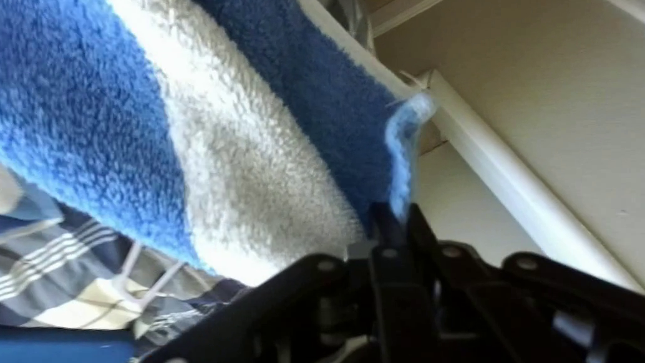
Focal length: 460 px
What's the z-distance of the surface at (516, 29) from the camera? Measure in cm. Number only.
115.3
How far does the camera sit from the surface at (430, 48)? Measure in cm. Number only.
120.8
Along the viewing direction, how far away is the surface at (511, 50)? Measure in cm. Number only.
112.2
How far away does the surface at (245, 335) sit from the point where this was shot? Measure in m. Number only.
0.094
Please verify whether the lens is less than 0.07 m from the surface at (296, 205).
no
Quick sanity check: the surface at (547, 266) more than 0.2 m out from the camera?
no
